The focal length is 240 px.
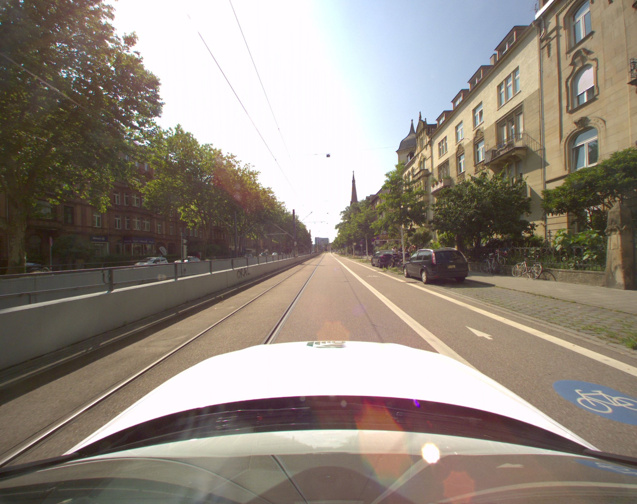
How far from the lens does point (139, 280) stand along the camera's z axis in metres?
15.1

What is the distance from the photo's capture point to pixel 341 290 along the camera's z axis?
9.39m

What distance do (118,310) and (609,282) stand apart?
1304 centimetres

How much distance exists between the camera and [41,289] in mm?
9988

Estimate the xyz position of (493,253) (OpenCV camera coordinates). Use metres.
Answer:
(9.03, 0.15, 12.62)

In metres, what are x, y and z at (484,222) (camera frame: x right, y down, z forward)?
(8.61, -1.49, 12.75)

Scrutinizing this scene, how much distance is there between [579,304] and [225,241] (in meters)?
79.1

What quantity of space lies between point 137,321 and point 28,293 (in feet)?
29.8

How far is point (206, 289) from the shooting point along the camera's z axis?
7.96m

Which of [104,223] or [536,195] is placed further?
[104,223]

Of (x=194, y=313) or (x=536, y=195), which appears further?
(x=536, y=195)

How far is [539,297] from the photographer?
693cm

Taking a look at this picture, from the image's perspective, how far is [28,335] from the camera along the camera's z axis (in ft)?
10.6

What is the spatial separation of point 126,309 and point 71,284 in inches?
398

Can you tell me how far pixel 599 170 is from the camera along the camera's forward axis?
10.6 metres

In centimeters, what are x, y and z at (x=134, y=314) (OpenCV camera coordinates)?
(-397, 133, 501)

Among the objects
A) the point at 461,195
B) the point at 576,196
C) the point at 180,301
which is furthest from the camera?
the point at 461,195

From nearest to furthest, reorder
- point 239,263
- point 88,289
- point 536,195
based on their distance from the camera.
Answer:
point 88,289 < point 536,195 < point 239,263

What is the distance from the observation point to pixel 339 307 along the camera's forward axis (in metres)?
6.61

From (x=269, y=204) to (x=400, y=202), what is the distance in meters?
54.9

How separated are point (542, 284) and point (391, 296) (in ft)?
18.7

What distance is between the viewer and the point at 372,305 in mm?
6630

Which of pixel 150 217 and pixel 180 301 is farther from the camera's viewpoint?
pixel 150 217
